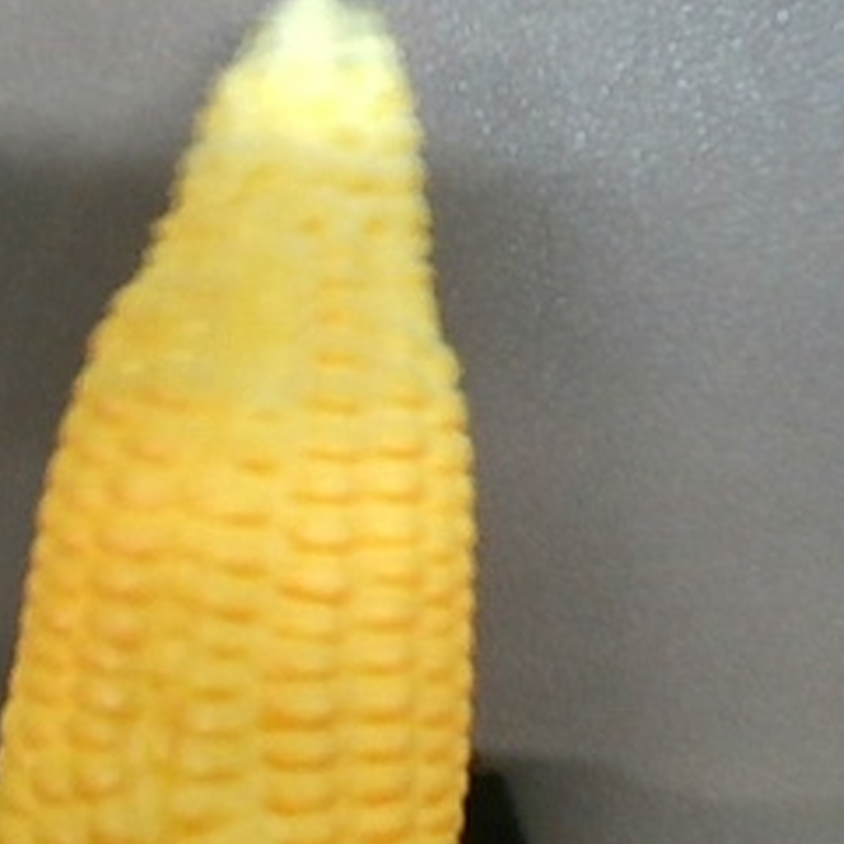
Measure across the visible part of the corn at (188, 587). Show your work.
Actual size ~ 4.1 cm
Opposite edges: (31, 567), (469, 624)
Size in pixels = sqrt((469 - 31)**2 + (624 - 567)**2) = 442 px
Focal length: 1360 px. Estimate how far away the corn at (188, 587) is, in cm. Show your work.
Depth = focal length * actual size / size in pixels = 1360 * 4.1 / 442 = 12.6 cm
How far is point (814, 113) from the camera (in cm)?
14.3
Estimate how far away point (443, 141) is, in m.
0.144
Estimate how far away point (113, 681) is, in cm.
11.9
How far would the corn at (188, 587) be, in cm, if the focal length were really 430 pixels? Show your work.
Depth = focal length * actual size / size in pixels = 430 * 4.1 / 442 = 4.0 cm
